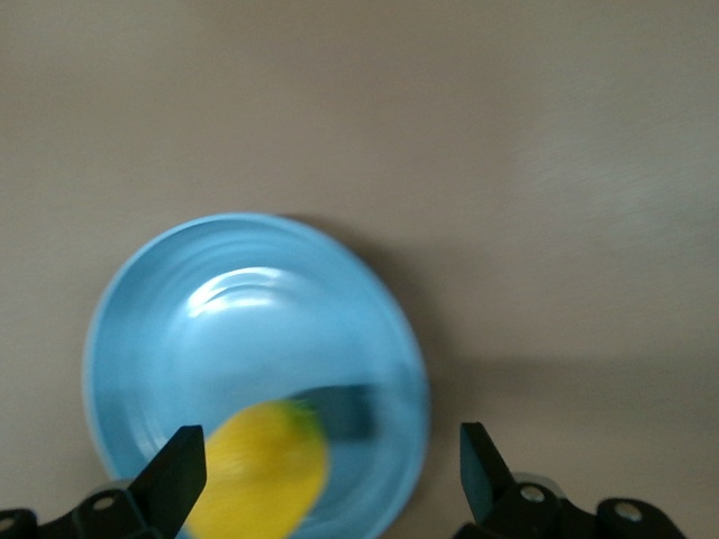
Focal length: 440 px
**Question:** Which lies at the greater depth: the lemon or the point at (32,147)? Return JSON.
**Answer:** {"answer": "point at (32,147)"}

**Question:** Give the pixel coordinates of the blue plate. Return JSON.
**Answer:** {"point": [225, 326]}

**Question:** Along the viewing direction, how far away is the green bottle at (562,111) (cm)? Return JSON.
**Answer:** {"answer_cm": null}

